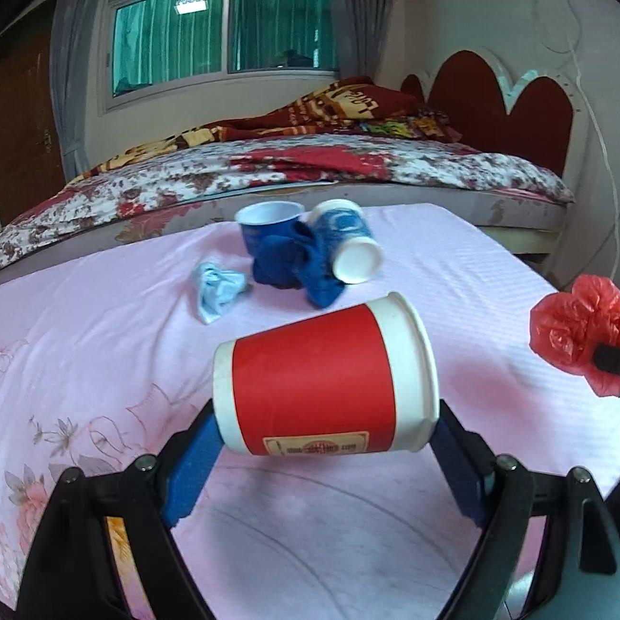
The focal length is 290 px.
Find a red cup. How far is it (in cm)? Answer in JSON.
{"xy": [342, 382], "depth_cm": 9.9}
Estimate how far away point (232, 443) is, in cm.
10.4
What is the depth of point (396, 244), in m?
0.378
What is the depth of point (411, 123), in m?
1.103
